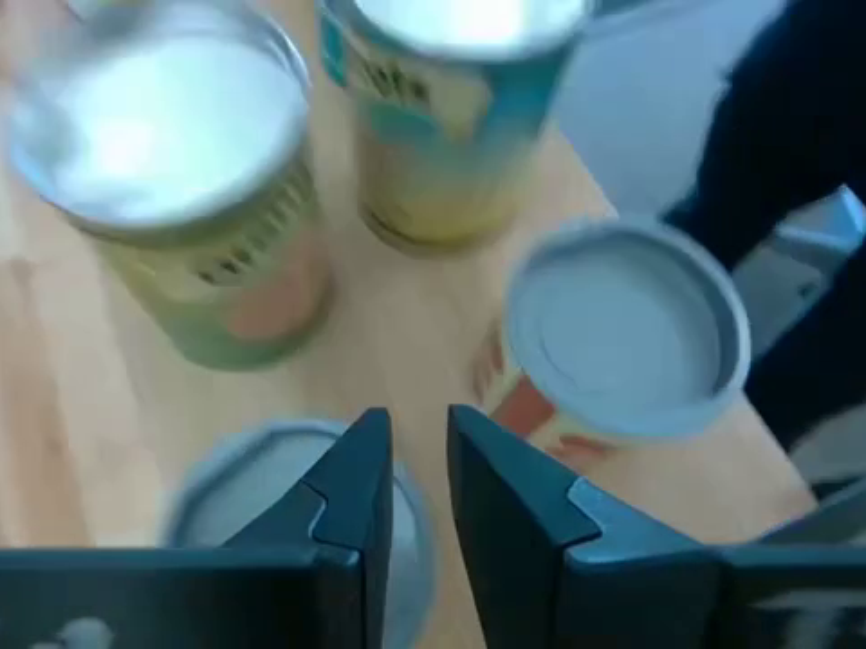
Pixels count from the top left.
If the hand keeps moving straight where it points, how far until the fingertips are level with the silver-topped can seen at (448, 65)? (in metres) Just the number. 0.057
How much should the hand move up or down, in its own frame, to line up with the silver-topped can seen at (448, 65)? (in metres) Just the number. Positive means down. -0.067
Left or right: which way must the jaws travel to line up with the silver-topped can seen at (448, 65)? right
